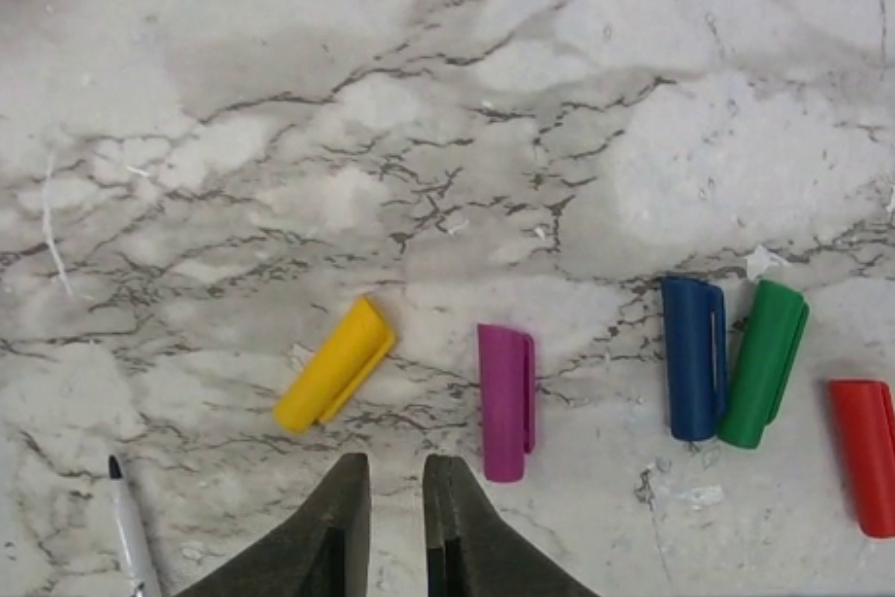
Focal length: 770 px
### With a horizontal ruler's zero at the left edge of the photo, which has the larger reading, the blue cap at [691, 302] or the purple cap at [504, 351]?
the blue cap

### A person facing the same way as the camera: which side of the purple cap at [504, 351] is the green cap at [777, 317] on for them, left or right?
right

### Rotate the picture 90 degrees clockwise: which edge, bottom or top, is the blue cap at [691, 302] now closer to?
bottom

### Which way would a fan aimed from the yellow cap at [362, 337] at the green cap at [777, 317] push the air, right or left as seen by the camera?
right

